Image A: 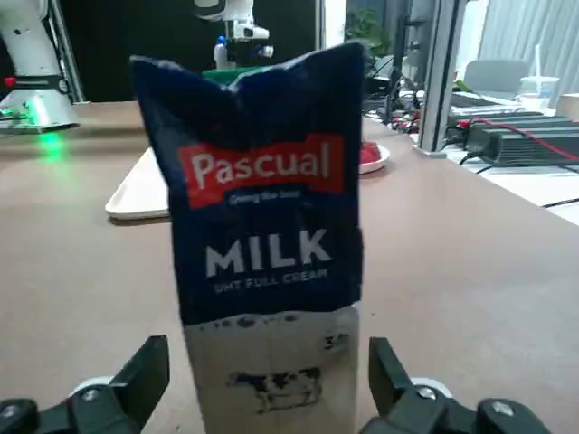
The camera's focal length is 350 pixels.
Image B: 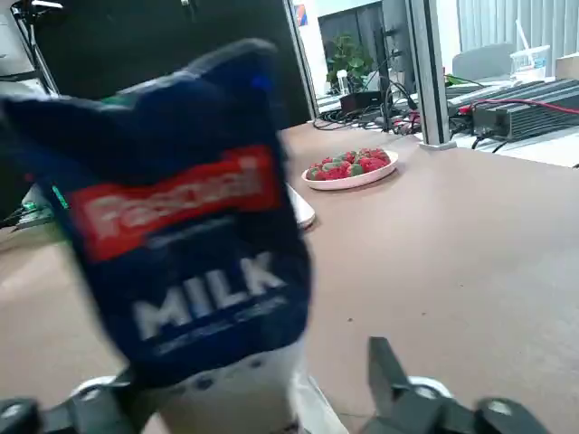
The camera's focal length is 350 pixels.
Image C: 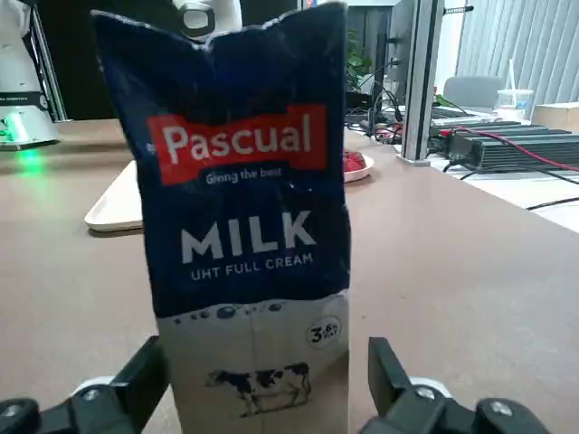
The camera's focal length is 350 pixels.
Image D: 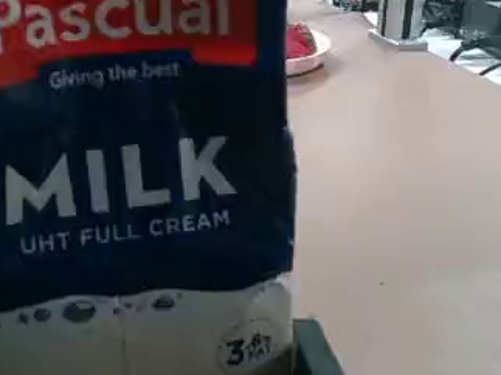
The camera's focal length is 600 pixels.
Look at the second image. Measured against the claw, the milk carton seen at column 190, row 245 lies left.
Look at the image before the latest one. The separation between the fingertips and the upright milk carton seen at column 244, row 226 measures 6.8 centimeters.
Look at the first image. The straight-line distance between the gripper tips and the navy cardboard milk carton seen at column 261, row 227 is 6.4 centimeters.
